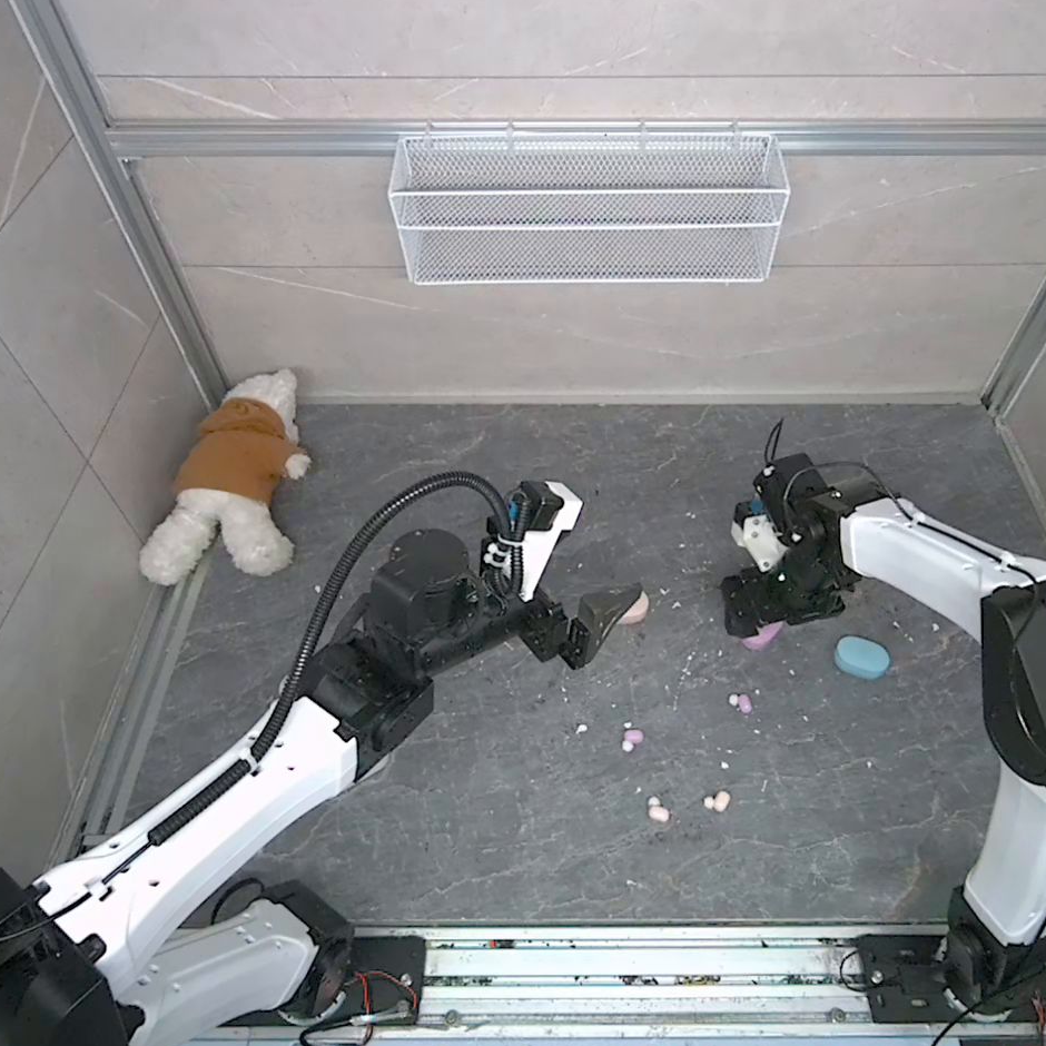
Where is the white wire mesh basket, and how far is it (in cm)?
(733, 186), 94.1 cm
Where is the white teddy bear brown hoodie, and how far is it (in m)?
(239, 454), 1.070 m
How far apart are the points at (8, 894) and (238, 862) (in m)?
0.116
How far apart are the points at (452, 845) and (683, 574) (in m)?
0.422
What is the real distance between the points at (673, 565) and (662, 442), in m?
0.214
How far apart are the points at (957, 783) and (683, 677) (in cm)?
30.9
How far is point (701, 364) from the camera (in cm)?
122.1
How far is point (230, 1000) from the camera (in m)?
0.567
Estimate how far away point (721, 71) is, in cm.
89.3
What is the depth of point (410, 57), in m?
0.878
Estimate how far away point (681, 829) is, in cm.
84.0
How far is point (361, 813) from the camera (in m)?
0.852
